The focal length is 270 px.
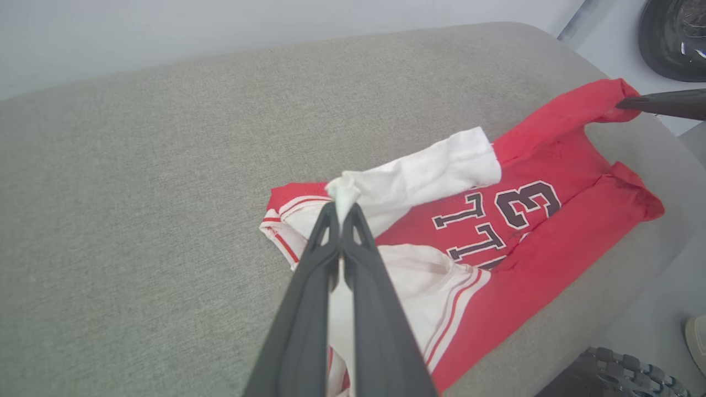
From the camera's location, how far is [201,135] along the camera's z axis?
28.7 centimetres

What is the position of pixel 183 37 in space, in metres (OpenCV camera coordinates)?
(-0.318, -0.287, 0.499)

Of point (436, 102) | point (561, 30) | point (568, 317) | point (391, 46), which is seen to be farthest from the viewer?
point (561, 30)

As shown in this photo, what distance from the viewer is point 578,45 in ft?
3.200

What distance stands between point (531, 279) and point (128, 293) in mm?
345

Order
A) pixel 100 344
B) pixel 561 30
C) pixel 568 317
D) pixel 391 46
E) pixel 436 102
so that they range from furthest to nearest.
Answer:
pixel 561 30 → pixel 391 46 → pixel 436 102 → pixel 568 317 → pixel 100 344

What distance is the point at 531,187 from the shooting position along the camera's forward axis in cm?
30.6

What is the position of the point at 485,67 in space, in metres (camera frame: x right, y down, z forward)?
(0.215, -0.196, 0.429)

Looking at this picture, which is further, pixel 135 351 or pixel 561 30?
pixel 561 30

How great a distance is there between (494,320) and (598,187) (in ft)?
0.742

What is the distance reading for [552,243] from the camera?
0.273 meters

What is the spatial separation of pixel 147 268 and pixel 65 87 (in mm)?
291

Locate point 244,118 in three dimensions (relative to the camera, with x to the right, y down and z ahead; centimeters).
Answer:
(-12.2, -8.0, 30.7)

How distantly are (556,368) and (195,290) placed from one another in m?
0.315

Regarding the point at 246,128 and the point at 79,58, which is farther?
the point at 79,58

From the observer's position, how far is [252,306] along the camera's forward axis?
8.29 inches

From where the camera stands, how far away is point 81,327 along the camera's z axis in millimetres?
186

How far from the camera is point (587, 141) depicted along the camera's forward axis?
368 mm

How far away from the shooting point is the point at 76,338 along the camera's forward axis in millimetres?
182

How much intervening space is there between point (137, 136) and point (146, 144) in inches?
0.69

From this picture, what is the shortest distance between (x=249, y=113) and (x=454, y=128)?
249mm

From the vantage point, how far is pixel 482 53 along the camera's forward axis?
0.454 metres

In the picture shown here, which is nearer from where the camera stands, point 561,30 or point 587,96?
point 587,96
